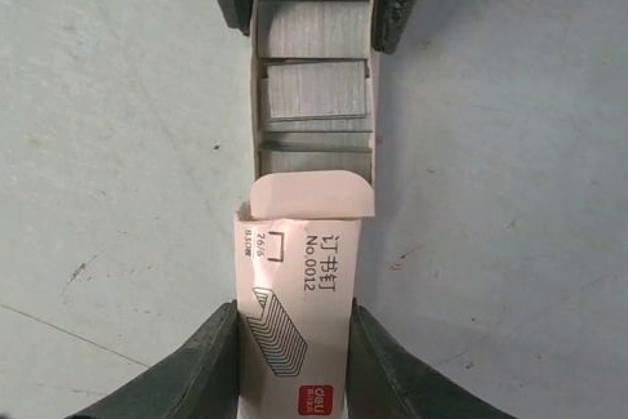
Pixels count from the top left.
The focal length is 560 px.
Measured sideways from the fingers, the position of the small cardboard staple box seen at (298,224) is 0.2 cm right.
